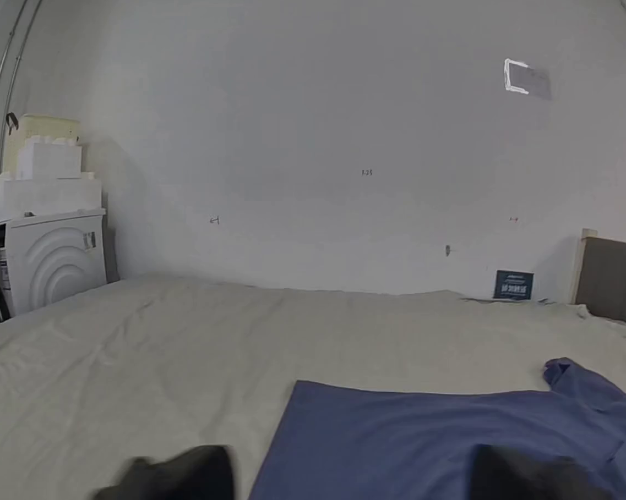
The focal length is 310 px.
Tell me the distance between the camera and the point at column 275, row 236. about 128.3 cm
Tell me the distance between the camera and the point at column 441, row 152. about 112.1 cm
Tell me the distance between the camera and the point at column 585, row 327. about 66.9 cm
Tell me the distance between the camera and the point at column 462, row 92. about 107.5 cm
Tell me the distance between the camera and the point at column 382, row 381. about 48.9 cm
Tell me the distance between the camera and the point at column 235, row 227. about 131.6 cm
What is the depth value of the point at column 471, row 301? about 102.0 cm
